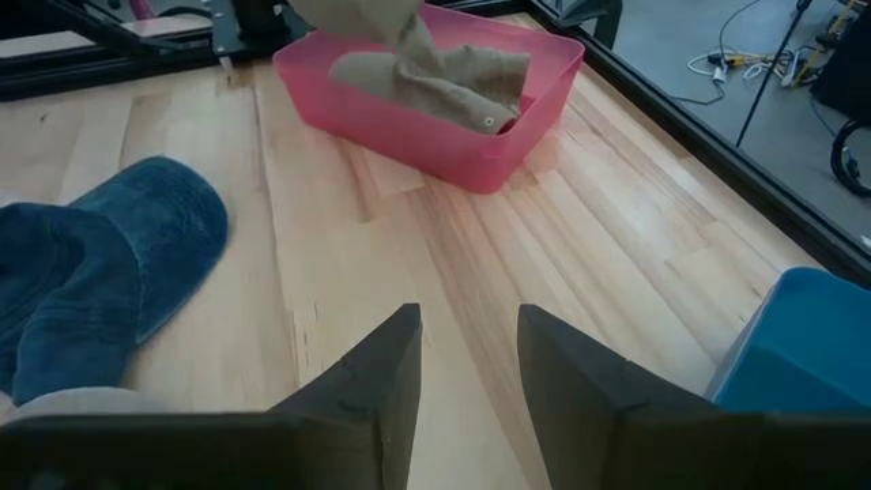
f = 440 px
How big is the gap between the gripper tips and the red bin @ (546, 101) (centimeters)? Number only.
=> 32.4
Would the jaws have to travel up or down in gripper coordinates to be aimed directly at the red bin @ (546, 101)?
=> up
